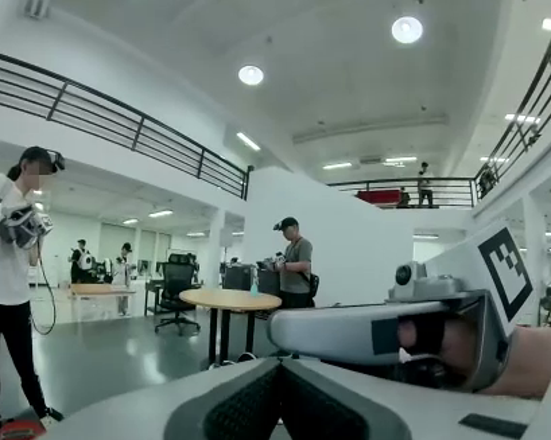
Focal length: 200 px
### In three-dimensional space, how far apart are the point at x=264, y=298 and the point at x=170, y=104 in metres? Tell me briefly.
About 4.49 m, straight-line.

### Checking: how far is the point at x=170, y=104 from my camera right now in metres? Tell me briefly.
Looks like 3.99 m.

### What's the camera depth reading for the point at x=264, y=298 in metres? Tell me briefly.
Estimated at 1.90 m.

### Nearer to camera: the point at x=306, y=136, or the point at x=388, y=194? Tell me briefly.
The point at x=388, y=194.

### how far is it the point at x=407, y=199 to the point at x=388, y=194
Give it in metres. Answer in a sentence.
That's roughly 0.56 m.

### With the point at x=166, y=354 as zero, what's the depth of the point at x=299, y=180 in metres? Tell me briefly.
By about 3.16 m.

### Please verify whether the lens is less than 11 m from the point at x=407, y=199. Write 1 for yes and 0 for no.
1

